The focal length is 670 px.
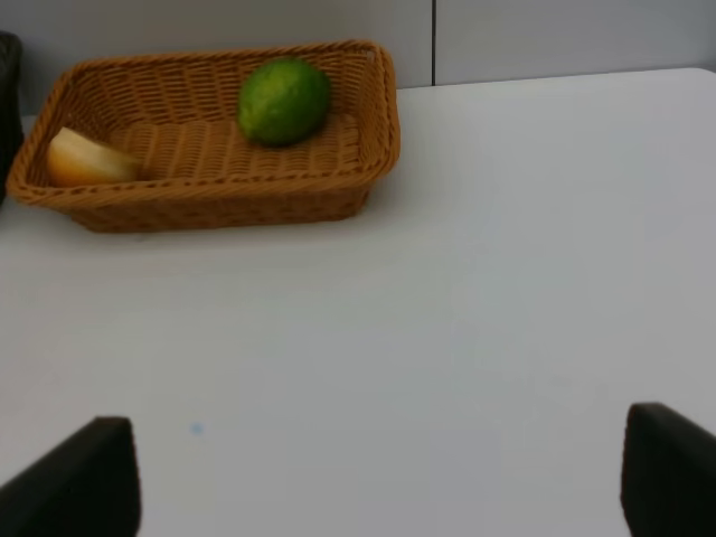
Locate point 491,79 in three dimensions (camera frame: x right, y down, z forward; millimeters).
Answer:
(140, -199, 699)

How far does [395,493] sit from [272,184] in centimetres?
23.2

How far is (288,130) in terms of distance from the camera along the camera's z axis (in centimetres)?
59.2

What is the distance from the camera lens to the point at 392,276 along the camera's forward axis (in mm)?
504

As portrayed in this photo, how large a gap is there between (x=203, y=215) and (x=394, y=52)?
0.275 m

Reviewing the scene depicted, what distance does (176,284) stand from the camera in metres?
0.515

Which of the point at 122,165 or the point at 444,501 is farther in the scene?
the point at 122,165

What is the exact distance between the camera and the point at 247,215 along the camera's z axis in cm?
53.8

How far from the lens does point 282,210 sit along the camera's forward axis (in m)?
0.531

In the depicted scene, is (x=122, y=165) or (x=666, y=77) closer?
(x=122, y=165)

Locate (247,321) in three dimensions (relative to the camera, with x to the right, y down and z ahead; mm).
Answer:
(-77, 35, 483)

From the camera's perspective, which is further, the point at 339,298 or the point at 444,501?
the point at 339,298

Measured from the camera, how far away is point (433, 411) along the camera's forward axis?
419mm

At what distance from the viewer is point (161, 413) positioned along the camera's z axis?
1.421ft

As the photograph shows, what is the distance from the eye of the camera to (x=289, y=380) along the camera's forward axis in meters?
0.443

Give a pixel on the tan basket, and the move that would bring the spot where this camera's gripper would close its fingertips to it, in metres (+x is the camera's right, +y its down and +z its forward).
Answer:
(212, 203), offset (-0.113, -0.084, 0.390)

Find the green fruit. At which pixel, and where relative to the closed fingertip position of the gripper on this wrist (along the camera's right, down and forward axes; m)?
[283, 101], offset (-0.066, -0.178, 0.459)

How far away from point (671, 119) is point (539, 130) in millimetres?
119

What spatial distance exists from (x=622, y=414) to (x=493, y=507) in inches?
4.40
